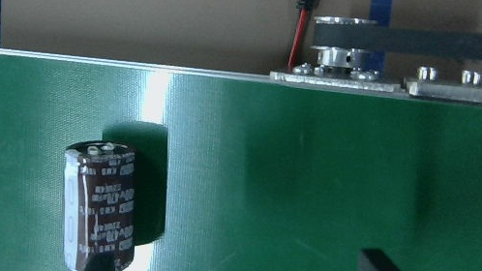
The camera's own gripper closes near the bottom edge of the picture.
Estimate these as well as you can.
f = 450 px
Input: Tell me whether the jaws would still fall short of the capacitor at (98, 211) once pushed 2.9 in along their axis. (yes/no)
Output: no
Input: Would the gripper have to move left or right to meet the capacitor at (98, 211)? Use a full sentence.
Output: To reach the capacitor at (98, 211), the hand has to go left.
